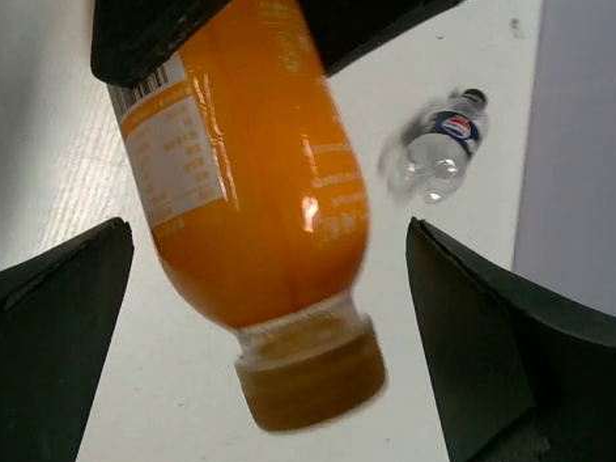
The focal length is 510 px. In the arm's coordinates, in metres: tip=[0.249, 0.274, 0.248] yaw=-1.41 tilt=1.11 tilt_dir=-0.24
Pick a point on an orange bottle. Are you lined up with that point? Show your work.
Orange bottle: pixel (243, 160)
Spot straight below the gripper: (267, 231)
Gap right in the image ≈ -0.021 m
Gap up in the image ≈ 0.018 m
Image right, in the arm's axes = (cos(yaw), sin(yaw)) = (cos(-1.41), sin(-1.41)) = (0.160, -0.987)
Image up, in the arm's axes = (-sin(yaw), cos(yaw)) = (0.987, 0.160)
Move = gap right × image right + gap up × image up = -0.021 × (0.160, -0.987) + 0.018 × (0.987, 0.160) = (0.014, 0.024) m
New position = tip + move = (0.249, 0.274) + (0.014, 0.024) = (0.263, 0.298) m
Distance to move = √(0.014² + 0.024²) = 0.028 m
Lined up (within 0.02 m)? 0.028 ≥ 0.02, so no
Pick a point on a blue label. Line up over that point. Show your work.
Blue label: pixel (455, 126)
Spot straight below the gripper: (267, 231)
Gap right in the image ≈ 0.342 m
Gap up in the image ≈ 0.093 m
Image right, in the arm's axes = (cos(yaw), sin(yaw)) = (cos(-1.41), sin(-1.41)) = (0.160, -0.987)
Image up, in the arm's axes = (-sin(yaw), cos(yaw)) = (0.987, 0.160)
Move = gap right × image right + gap up × image up = 0.342 × (0.160, -0.987) + 0.093 × (0.987, 0.160) = (0.147, -0.323) m
New position = tip + move = (0.249, 0.274) + (0.147, -0.323) = (0.396, -0.049) m
Distance to move = √(0.147² + (-0.323)²) = 0.355 m
Lined up already (within 0.02 m)? 0.355 ≥ 0.02, so no
